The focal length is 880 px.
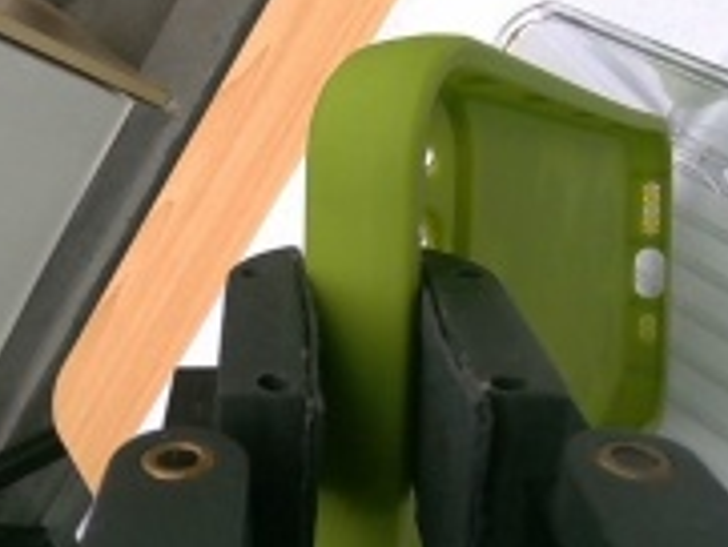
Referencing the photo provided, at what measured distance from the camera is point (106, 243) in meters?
1.499

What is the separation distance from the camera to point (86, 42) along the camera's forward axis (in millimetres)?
1518

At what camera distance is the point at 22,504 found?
1.458 meters

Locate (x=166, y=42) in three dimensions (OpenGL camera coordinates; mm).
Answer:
(-358, 417, -1544)

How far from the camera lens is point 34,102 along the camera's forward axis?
1.306 meters

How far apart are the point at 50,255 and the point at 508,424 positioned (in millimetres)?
1492

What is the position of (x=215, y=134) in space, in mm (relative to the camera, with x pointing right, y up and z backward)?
(-71, 65, -406)

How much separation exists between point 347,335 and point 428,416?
0.013 m

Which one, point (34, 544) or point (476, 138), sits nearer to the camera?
point (476, 138)

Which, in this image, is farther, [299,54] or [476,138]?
[299,54]

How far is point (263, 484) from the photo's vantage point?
79mm

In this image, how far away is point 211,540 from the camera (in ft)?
0.201

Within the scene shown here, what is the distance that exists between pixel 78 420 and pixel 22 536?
1121mm

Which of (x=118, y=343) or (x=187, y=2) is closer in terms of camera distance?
(x=118, y=343)

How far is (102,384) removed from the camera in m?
0.413

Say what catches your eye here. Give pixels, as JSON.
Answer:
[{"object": "green phone case", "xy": [464, 243]}]

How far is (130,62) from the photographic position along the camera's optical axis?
1.594 metres

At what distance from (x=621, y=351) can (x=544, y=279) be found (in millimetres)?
53
